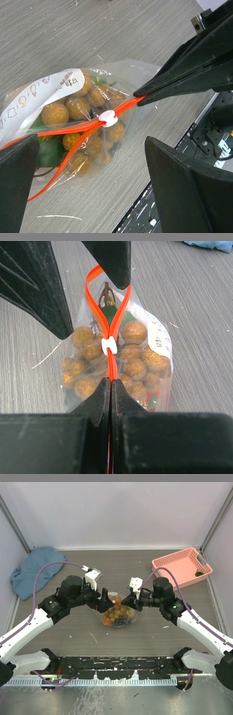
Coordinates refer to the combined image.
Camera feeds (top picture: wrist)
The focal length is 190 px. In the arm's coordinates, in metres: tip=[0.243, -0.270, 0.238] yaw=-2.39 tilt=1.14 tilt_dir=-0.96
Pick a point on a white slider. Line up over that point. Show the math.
White slider: pixel (107, 117)
Spot straight below the gripper: (83, 142)
Error right in the image ≈ 0.018 m
Error up in the image ≈ 0.020 m
Image right, in the arm's axes = (cos(yaw), sin(yaw)) = (cos(-2.39), sin(-2.39)) = (-0.731, -0.683)
Image up, in the arm's axes = (-sin(yaw), cos(yaw)) = (0.683, -0.731)
Move = error right * image right + error up * image up = 0.018 * (-0.731, -0.683) + 0.020 * (0.683, -0.731) = (0.001, -0.027) m
Goal = tip + move = (0.243, -0.270) + (0.001, -0.027) = (0.244, -0.297) m
Distance to move = sqrt(0.001^2 + (-0.027)^2) = 0.027 m
Lined up before moving (within 0.02 m)? 0.027 >= 0.02, so no
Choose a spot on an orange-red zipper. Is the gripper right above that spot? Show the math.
Orange-red zipper: pixel (84, 127)
Spot straight below the gripper: (83, 142)
Error right in the image ≈ -0.002 m
Error up in the image ≈ 0.011 m
Image right, in the arm's axes = (cos(yaw), sin(yaw)) = (cos(-2.39), sin(-2.39)) = (-0.731, -0.683)
Image up, in the arm's axes = (-sin(yaw), cos(yaw)) = (0.683, -0.731)
Move = error right * image right + error up * image up = -0.002 * (-0.731, -0.683) + 0.011 * (0.683, -0.731) = (0.009, -0.007) m
Goal = tip + move = (0.243, -0.270) + (0.009, -0.007) = (0.252, -0.277) m
Distance to move = sqrt(0.009^2 + (-0.007)^2) = 0.011 m
Lined up (within 0.02 m)? 0.011 < 0.02, so yes
